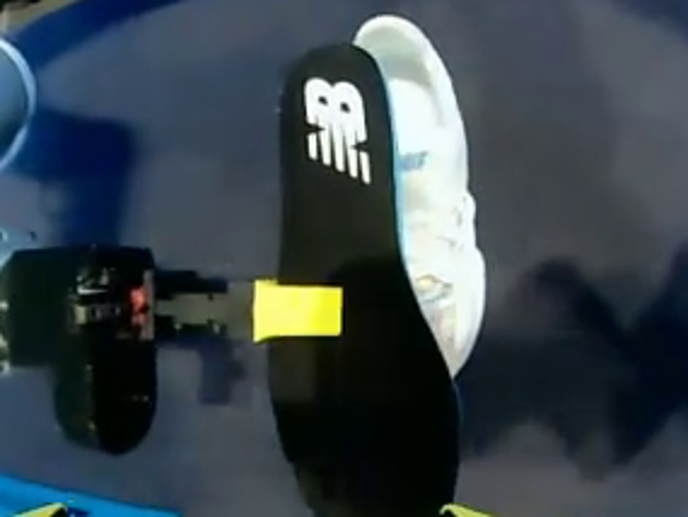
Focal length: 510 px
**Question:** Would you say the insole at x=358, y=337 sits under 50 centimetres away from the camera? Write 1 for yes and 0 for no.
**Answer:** 1

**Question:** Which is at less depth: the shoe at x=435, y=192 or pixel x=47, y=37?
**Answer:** The shoe at x=435, y=192.

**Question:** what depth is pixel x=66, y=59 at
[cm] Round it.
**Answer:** About 56 centimetres.

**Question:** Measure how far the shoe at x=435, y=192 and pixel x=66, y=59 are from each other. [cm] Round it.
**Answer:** About 53 centimetres.

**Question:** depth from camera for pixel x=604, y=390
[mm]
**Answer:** About 398 millimetres.

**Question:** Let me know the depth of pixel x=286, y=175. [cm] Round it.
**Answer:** About 25 centimetres.

